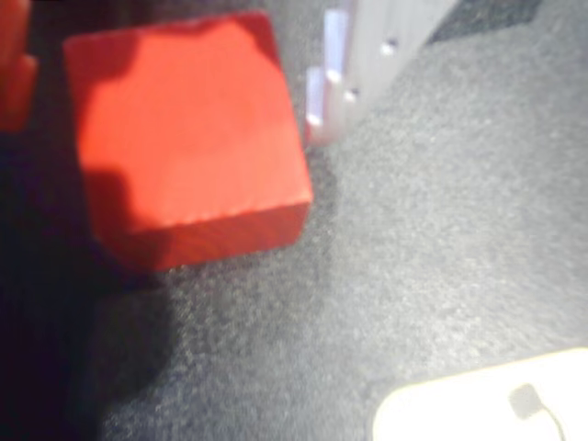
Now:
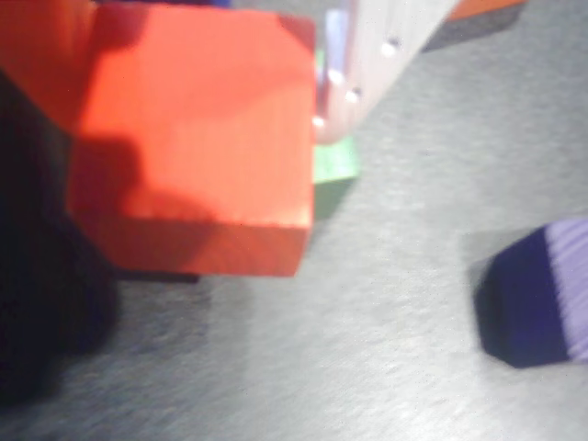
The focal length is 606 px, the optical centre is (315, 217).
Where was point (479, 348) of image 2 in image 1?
out of view
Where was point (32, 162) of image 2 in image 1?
hidden
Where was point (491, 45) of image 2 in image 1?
out of view
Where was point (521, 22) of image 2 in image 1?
out of view
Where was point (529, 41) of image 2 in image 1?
out of view
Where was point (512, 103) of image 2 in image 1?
out of view
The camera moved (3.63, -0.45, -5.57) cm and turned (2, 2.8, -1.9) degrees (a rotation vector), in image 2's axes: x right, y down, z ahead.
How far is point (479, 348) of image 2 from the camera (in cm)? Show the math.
In image 1: out of view, so can't triangulate
Estimated depth ≈ 15.6 cm
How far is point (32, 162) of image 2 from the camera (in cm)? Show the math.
In image 1: hidden, so can't triangulate
Estimated depth ≈ 16.7 cm
